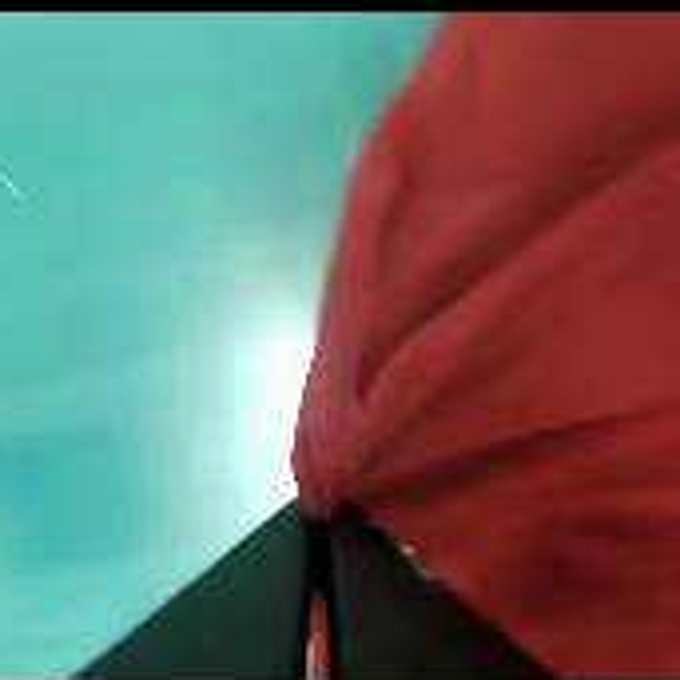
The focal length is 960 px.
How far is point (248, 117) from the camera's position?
305 millimetres

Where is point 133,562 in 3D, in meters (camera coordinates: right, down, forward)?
(-0.066, 0.071, 0.302)

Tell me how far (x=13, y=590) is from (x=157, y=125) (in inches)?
6.20

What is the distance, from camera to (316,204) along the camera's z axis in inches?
11.72

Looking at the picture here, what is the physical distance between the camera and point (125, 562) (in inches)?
11.92

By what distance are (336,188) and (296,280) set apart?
0.031 metres

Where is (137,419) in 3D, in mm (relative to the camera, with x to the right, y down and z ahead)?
(-65, 25, 304)

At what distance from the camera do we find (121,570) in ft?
0.993

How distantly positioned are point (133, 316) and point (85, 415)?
0.036 m

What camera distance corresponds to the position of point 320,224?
29.7 centimetres

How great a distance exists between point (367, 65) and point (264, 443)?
12.2cm

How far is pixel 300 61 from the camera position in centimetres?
30.2

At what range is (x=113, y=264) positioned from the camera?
308 millimetres

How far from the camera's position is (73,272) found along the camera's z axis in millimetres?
309

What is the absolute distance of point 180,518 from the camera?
301mm

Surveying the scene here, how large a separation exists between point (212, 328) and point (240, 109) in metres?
0.070

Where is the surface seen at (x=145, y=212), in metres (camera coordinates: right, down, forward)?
(-0.063, -0.041, 0.308)

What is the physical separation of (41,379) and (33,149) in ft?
0.248
